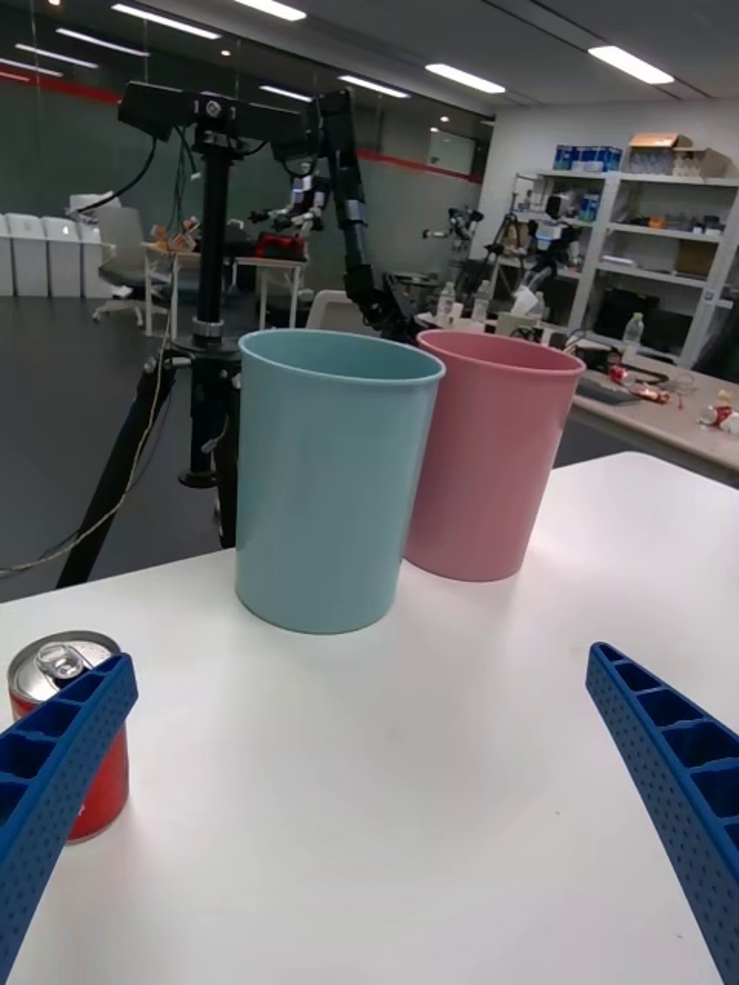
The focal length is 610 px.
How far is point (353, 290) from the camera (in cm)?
78.8
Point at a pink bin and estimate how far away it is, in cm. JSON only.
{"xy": [496, 425], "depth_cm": 53.9}
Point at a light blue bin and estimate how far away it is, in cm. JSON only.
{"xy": [330, 453], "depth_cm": 43.2}
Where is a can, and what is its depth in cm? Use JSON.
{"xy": [39, 671], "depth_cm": 29.3}
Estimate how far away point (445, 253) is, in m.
7.90
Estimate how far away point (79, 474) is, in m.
2.49
